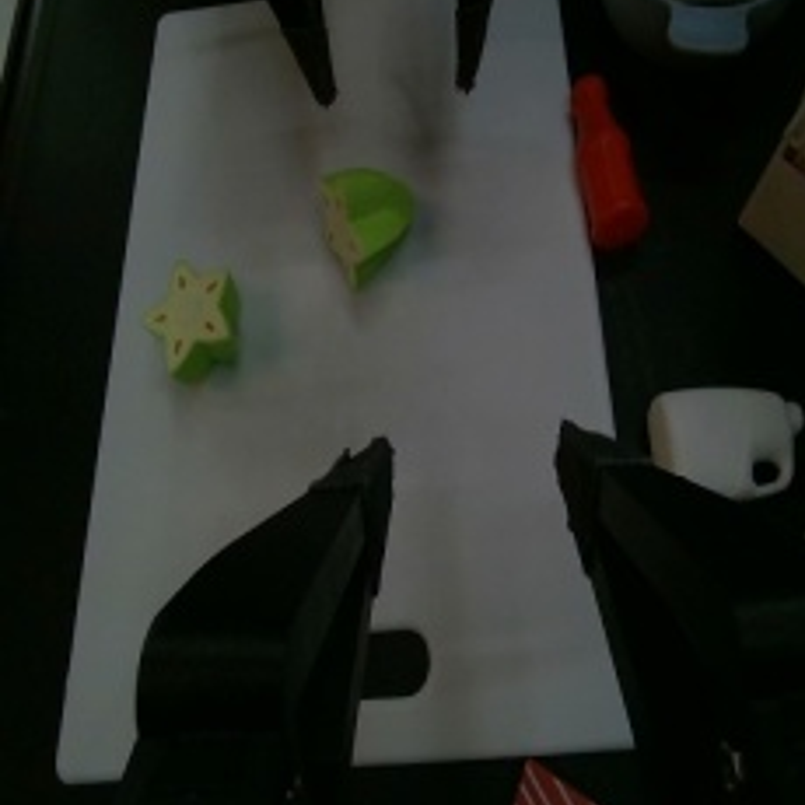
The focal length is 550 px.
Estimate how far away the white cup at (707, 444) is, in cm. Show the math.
True size ≈ 5.8 cm
Edge pixels: (652, 444), (792, 444)
Size in the image = 792 - 652 = 140 px
Depth = focal length * true size / size in the image = 550 * 5.8 / 140 = 22.8 cm
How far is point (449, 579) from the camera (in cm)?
23.9
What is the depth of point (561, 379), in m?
0.264
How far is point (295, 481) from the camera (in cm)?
25.8
